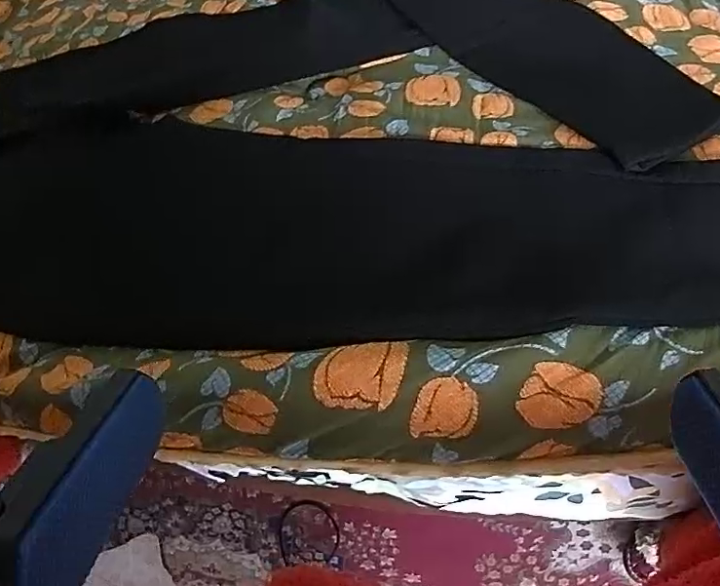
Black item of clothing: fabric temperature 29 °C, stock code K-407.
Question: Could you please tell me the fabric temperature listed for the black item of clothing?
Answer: 29 °C

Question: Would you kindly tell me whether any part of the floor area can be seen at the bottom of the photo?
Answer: Yes, it can.

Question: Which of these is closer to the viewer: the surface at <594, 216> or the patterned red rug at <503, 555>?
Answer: The surface at <594, 216>

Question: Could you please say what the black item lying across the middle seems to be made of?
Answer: It seems to be made of soft fabric.

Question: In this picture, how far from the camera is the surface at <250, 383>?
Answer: Approximately 30.5 centimeters

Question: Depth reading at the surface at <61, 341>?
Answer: Approximately 38.0 centimeters

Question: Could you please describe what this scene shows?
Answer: A long-sleeved black garment is spread out on a surface covered with a floral cloth. Below it, part of a patterned reddish floor covering is visible, with a thin dark loop lying on it. Two dark blue and black gripper fingers reach in from the left and right edges.

